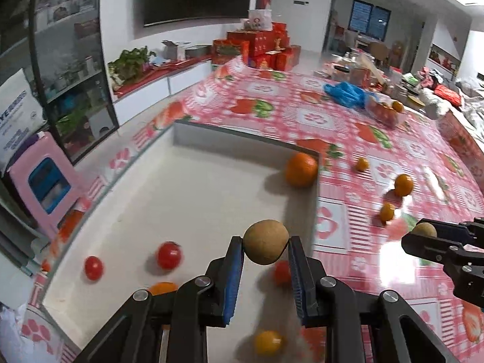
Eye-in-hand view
### how far is the small yellow-orange fruit seen at (268, 342) from the white tray seen at (197, 177) in real life
around 19.4 centimeters

### how far is the tan round fruit seen at (266, 242) from the large orange seen at (301, 169) in real life
around 13.5 centimeters

### the tan round fruit seen at (266, 242), width
around 2.4 centimeters

